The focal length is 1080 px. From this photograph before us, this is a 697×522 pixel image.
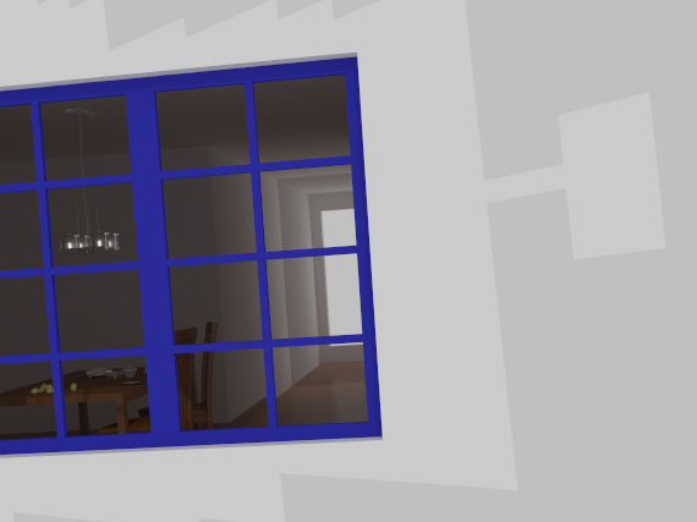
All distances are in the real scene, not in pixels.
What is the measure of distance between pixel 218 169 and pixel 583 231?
1.38m

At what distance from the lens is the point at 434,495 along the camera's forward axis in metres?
3.99

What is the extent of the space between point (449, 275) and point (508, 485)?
31.5 inches

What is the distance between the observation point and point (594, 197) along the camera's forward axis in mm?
3940

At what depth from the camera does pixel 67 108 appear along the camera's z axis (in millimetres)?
6892

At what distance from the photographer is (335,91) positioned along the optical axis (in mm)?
7025

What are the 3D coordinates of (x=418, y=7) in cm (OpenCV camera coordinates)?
(25, -91, 400)

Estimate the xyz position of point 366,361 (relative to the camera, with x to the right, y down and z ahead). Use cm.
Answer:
(7, 38, 410)

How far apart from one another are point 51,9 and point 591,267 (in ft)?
7.31

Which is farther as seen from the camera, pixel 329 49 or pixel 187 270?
pixel 187 270

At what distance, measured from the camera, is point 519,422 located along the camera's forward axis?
396cm

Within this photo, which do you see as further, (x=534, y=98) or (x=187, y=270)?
(x=187, y=270)

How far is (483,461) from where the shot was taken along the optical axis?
3.97 m

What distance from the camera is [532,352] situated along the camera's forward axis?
3.96m

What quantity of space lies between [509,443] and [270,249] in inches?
332

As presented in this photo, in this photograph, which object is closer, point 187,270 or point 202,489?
point 202,489

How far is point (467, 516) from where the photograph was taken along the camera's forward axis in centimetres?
398

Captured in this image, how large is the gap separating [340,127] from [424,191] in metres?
4.90

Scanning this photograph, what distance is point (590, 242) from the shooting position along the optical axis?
12.9 feet

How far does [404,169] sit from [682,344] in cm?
118

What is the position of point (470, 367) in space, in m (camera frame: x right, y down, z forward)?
(0.45, 0.39, 3.98)
